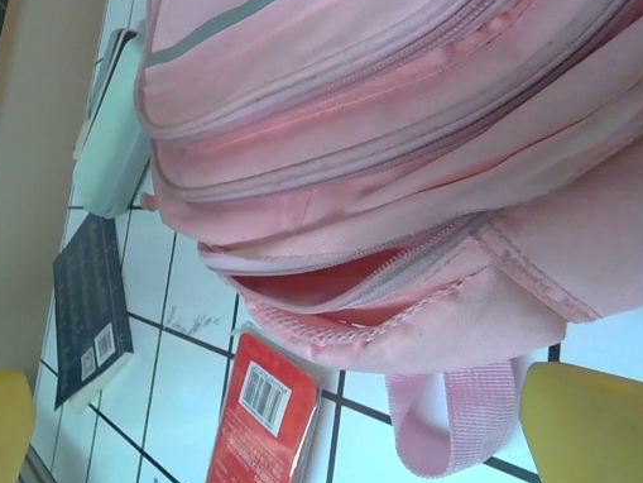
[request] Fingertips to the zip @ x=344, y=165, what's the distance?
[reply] approx. 98 millimeters
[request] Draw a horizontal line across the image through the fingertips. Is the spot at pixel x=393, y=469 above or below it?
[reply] below
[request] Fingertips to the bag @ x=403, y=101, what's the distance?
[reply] approx. 106 millimeters
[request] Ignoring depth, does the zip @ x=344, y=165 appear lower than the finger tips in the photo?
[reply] no
